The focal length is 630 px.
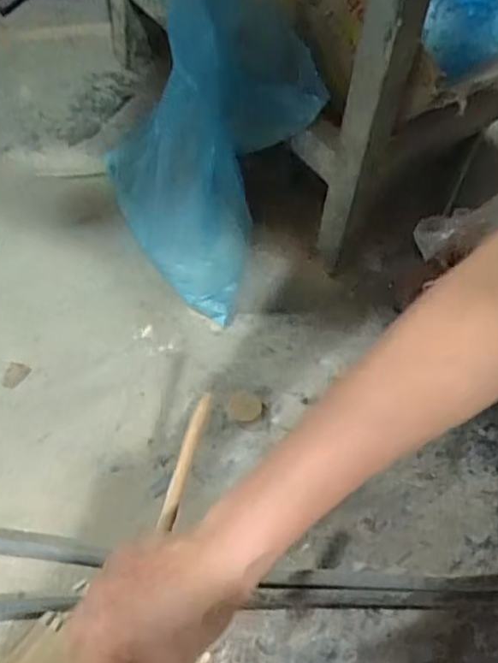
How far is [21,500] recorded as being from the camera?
1.611ft

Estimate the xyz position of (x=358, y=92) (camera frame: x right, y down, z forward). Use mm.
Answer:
(80, -172, 456)

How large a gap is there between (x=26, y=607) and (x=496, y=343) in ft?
1.23

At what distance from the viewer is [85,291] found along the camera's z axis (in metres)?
0.59

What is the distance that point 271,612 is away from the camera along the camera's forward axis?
18.17 inches

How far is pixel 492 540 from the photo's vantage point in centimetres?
49.8

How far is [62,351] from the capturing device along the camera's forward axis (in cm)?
55.8

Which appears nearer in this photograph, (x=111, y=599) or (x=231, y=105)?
(x=111, y=599)

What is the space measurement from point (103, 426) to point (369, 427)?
28.6 centimetres

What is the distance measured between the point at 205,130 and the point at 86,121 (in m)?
0.25

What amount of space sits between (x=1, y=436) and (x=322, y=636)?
0.980 feet

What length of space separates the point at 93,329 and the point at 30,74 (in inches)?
12.69

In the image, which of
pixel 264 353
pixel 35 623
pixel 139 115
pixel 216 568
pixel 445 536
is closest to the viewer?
pixel 216 568

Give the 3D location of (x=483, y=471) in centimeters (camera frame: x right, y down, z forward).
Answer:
(19.9, 11.9, 52.6)

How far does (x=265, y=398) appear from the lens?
1.795 feet

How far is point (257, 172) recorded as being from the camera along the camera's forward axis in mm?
662

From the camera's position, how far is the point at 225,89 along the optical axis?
0.51 metres

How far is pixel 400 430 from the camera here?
31.3 centimetres

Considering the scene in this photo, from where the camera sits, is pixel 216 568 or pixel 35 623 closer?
pixel 216 568

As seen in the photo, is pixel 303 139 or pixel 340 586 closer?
pixel 340 586

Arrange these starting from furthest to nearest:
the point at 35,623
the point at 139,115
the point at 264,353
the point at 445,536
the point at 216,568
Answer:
the point at 139,115, the point at 264,353, the point at 445,536, the point at 35,623, the point at 216,568

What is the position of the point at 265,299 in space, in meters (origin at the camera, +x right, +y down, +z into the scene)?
(0.016, -0.030, 0.590)

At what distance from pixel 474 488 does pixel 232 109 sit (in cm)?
37.5
